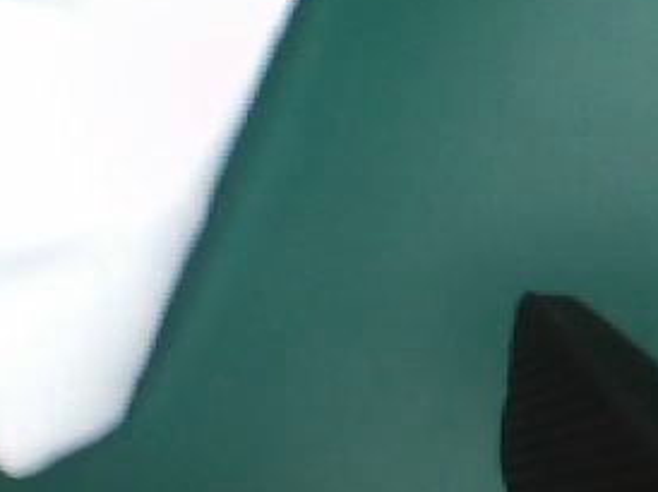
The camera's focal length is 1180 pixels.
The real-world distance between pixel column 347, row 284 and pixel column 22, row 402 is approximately 95 mm.
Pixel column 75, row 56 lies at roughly 329 mm from the camera.
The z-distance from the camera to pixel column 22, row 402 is 330 mm.
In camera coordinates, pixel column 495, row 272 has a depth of 316 mm.
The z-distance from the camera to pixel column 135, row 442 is 339 mm.
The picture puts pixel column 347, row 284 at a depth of 326 mm.
